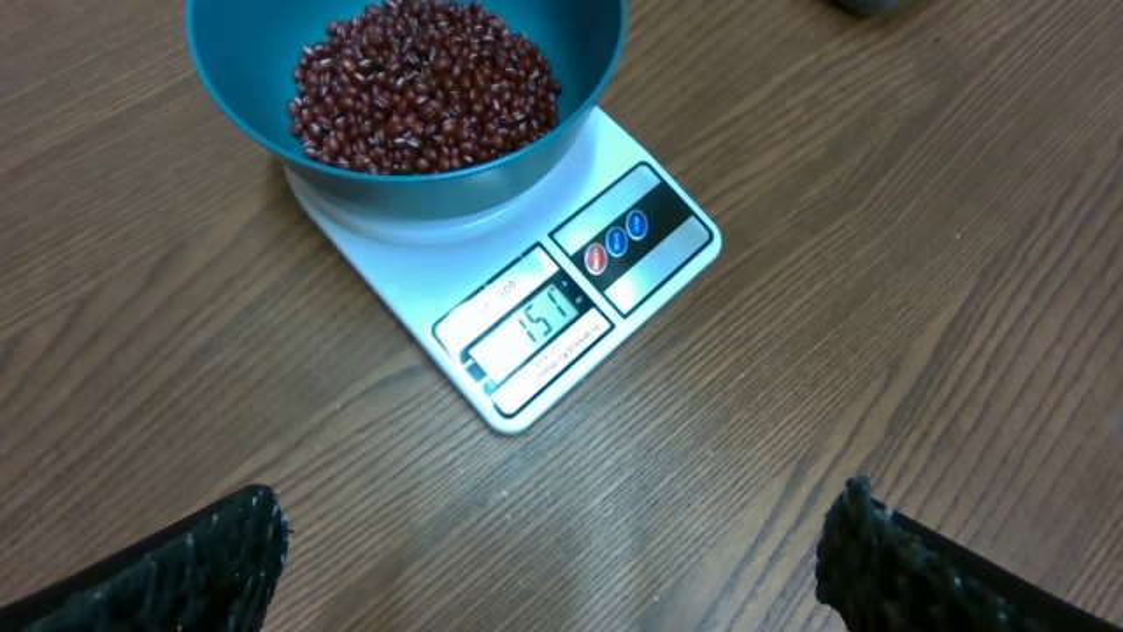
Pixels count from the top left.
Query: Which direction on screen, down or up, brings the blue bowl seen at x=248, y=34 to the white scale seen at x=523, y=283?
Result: down
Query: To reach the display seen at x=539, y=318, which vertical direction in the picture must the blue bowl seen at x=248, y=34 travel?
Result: down
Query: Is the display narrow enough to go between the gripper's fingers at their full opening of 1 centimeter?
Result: No
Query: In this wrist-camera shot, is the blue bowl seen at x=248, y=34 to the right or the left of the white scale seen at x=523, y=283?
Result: left
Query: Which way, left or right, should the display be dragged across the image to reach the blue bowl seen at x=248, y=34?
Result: left
